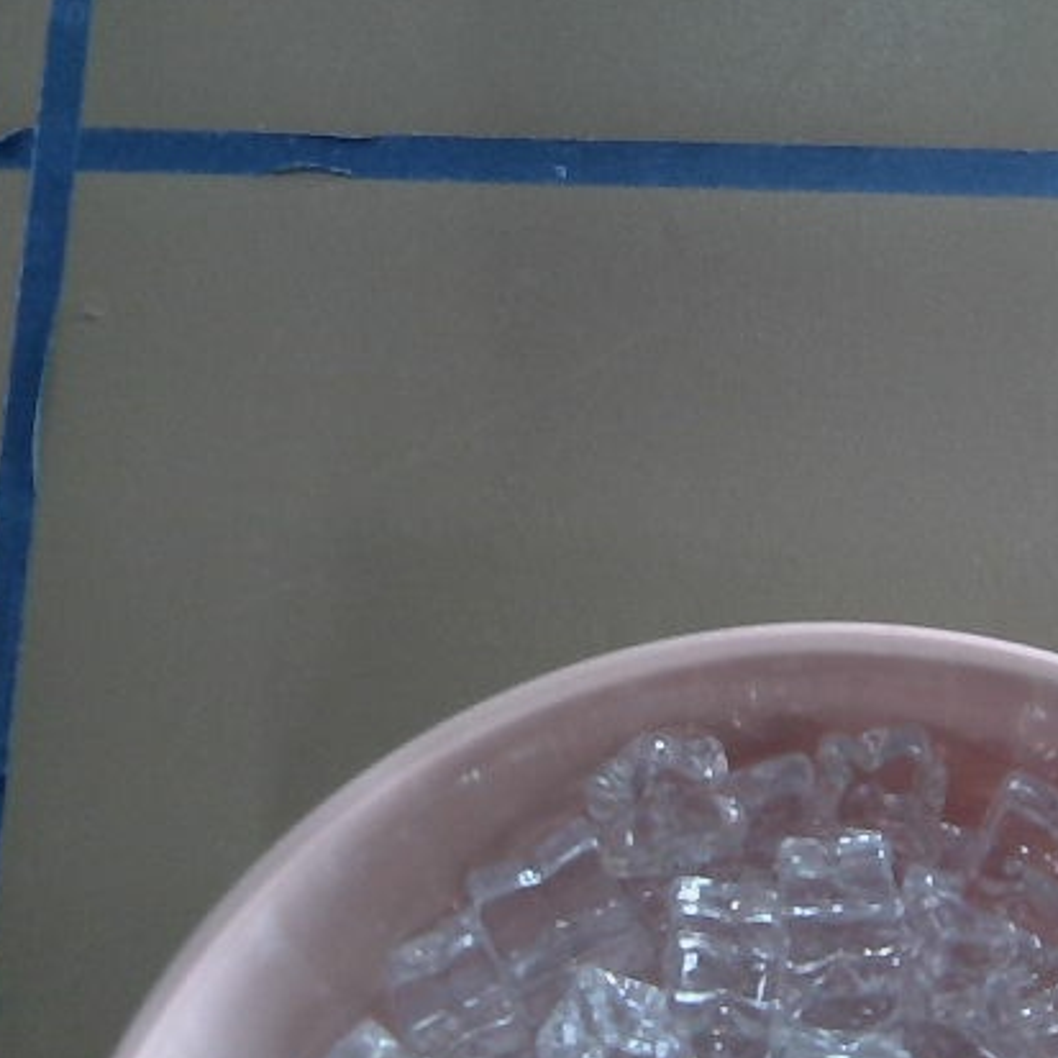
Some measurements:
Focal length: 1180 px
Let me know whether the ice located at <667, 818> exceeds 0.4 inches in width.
yes
